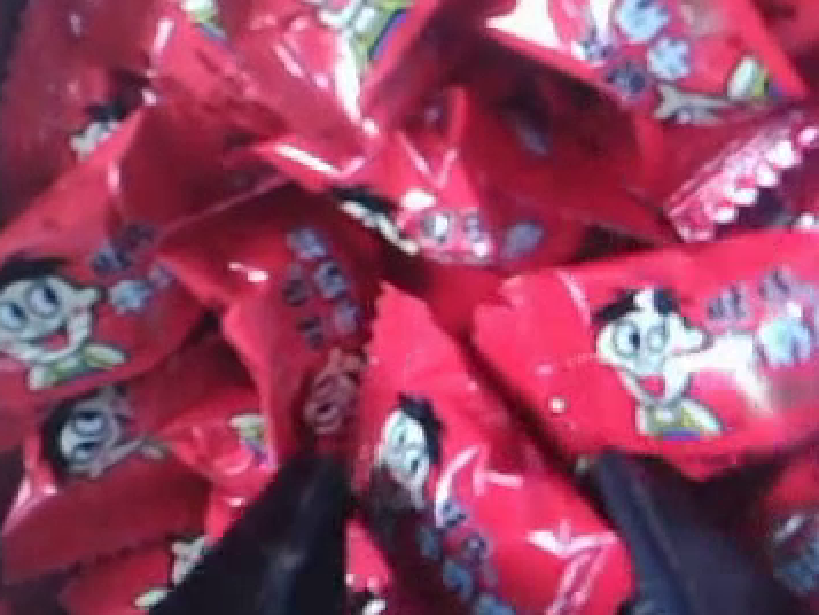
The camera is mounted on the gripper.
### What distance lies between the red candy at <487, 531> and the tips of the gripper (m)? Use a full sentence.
The gap from the gripper tips to the red candy at <487, 531> is around 0.005m.

